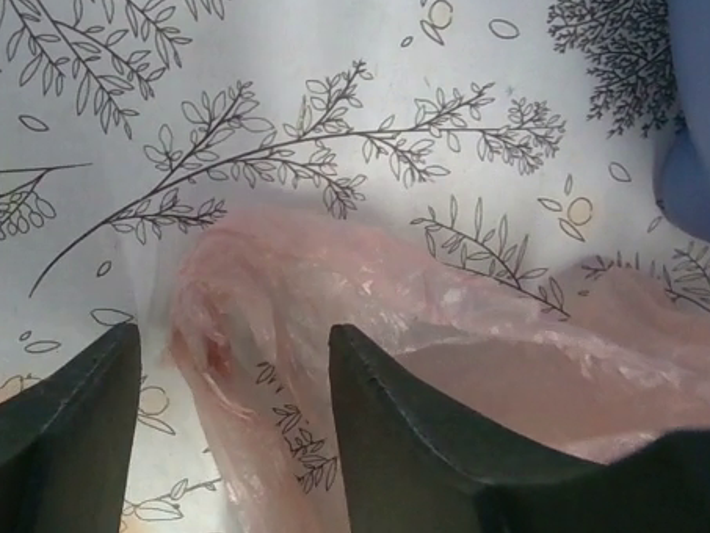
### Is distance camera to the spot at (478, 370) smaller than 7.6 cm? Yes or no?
No.

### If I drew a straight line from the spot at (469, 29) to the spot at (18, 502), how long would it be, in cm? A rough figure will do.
13

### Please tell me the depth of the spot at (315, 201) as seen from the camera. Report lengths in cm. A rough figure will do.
15

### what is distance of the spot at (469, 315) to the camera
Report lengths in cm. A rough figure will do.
16

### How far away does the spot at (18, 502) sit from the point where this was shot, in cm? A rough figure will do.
6

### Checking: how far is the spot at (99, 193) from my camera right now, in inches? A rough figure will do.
5

